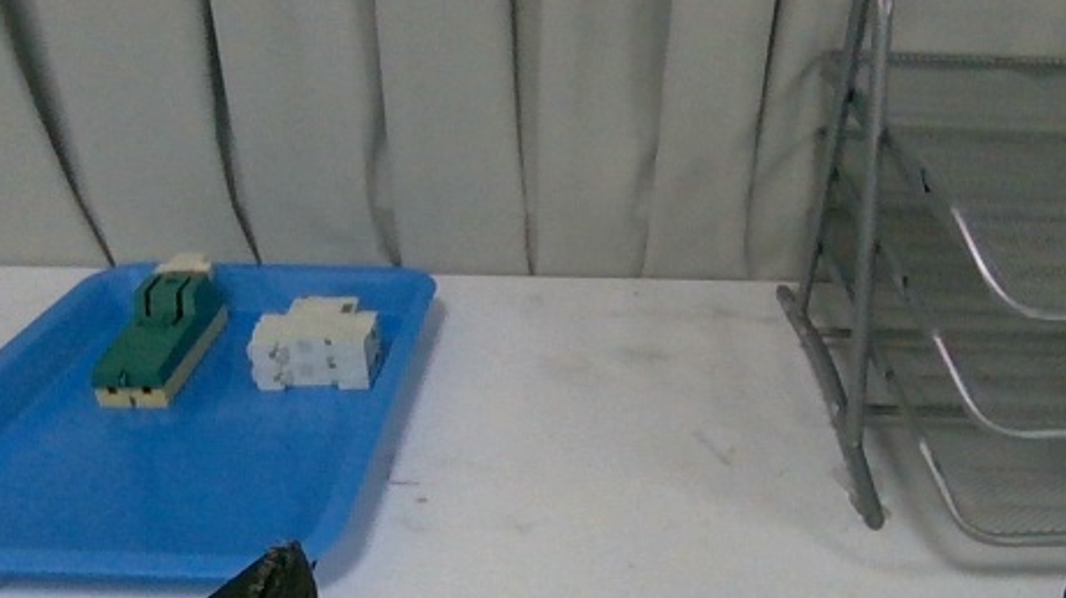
Were the white component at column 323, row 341 exchanged with an item placed at the very middle of the picture, in which direction, right or left, would the white component be carried? Answer in JSON. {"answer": "right"}
If you ran np.fliplr on the photo, which side would the white component appear on, right or left? Answer in JSON. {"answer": "right"}
Hit the blue tray at column 15, row 480 sideways toward the farthest side edge of the frame. Which way is that, left or right? Answer in JSON. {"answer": "right"}
